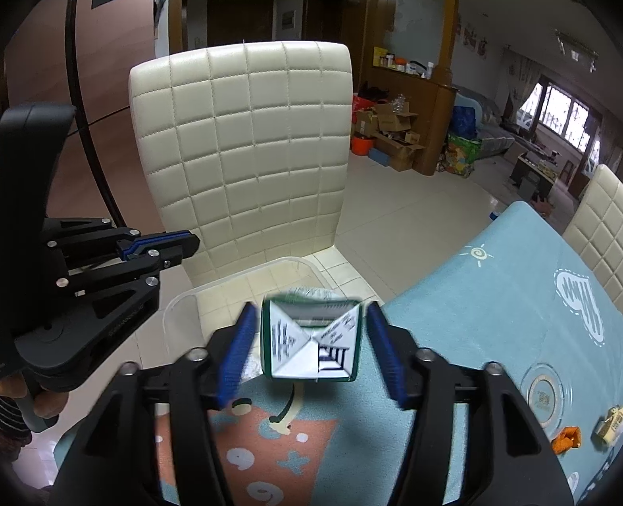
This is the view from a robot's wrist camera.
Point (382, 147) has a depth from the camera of 78.7 in.
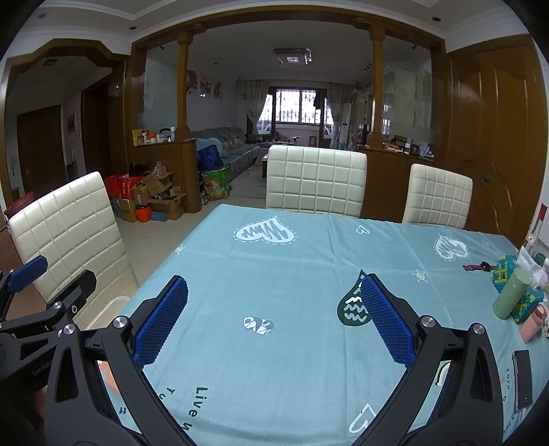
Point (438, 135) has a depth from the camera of 63.0 in.
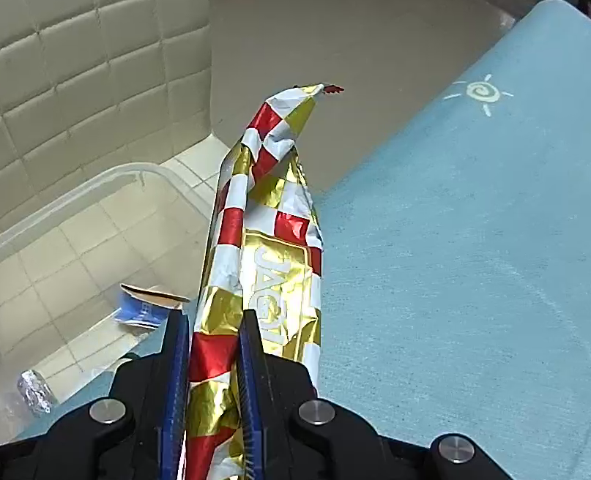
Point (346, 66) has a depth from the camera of 60.6 in.
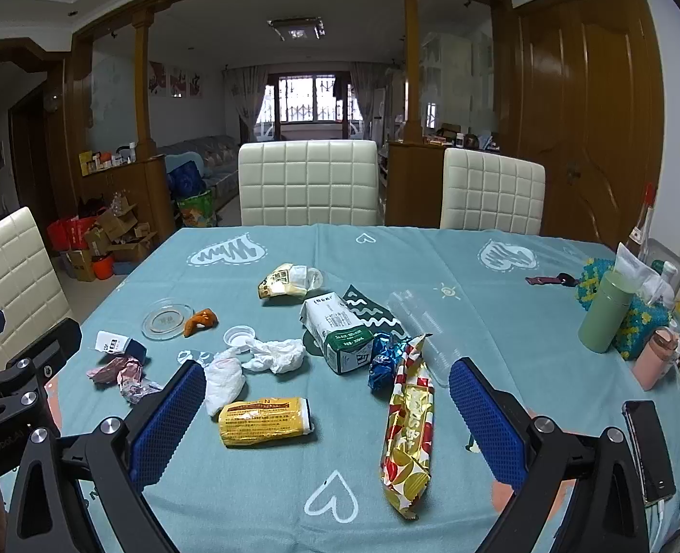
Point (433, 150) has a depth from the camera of 73.5 in.
